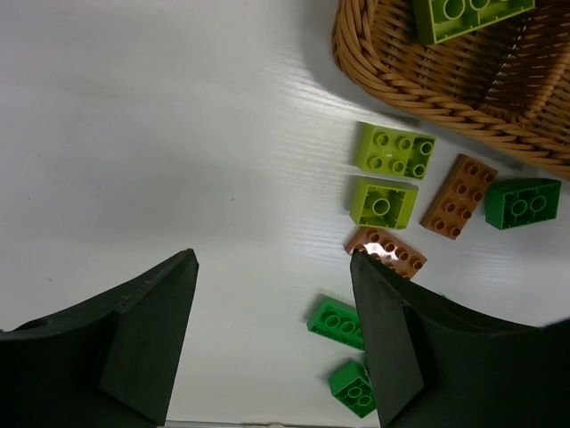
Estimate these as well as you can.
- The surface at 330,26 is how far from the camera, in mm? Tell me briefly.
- About 221 mm.
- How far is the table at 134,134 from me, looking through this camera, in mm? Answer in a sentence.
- It's roughly 231 mm from the lens.
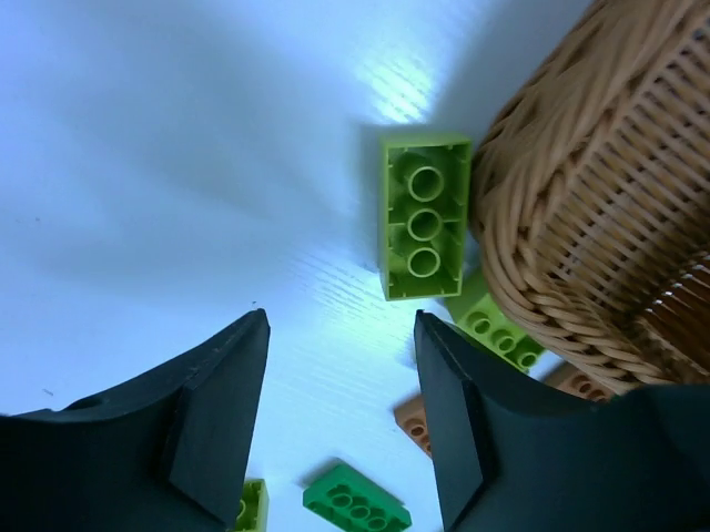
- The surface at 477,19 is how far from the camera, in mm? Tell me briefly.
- About 157 mm.
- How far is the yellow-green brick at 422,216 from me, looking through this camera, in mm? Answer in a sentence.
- It's roughly 170 mm from the lens.
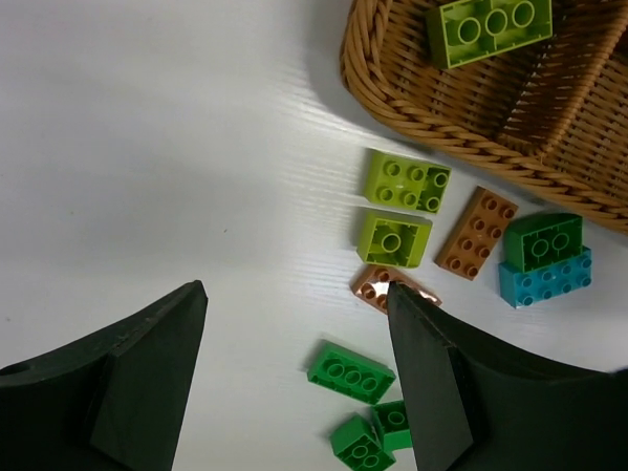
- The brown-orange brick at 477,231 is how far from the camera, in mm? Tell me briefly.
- About 287 mm.
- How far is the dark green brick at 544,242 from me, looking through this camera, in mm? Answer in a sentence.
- It's roughly 292 mm from the lens.
